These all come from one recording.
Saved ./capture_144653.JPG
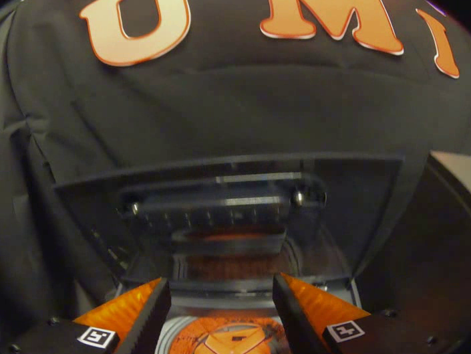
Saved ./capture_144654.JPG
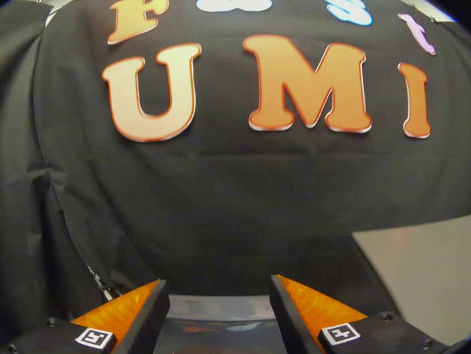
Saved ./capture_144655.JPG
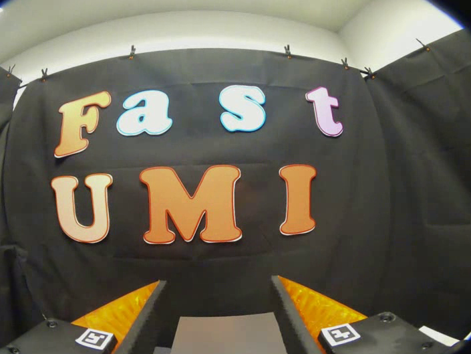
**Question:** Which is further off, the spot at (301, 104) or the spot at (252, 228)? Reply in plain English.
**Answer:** Ranking the spot at (301, 104) and the spot at (252, 228) by depth, the farther comes out as the spot at (301, 104).

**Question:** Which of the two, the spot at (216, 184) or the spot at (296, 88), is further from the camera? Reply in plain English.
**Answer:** Between the spot at (216, 184) and the spot at (296, 88), the more distant from the lens is the spot at (296, 88).

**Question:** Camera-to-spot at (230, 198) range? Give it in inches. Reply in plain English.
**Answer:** Relative to the camera, the spot at (230, 198) sits at a depth of 30.1 inches.

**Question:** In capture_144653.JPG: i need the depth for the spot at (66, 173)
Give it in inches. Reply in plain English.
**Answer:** Seen from the camera, the spot at (66, 173) lies at a depth of 22.5 inches.

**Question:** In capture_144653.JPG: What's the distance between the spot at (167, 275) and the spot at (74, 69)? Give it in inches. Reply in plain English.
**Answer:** The direct distance between the spot at (167, 275) and the spot at (74, 69) works out to 26.0 inches.

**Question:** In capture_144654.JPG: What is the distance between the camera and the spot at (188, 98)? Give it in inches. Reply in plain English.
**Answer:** The photo places the spot at (188, 98) at a depth of 21.9 inches.

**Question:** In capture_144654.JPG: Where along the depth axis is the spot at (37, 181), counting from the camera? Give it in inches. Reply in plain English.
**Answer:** The estimated depth of the spot at (37, 181) from the camera is 20.2 inches.

